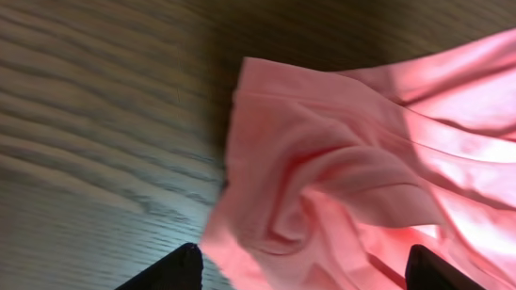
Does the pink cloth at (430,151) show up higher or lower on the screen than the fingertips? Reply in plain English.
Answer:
The pink cloth at (430,151) is higher in the frame.
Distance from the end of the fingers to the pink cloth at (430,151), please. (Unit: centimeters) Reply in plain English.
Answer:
12.7 centimetres in a straight line.
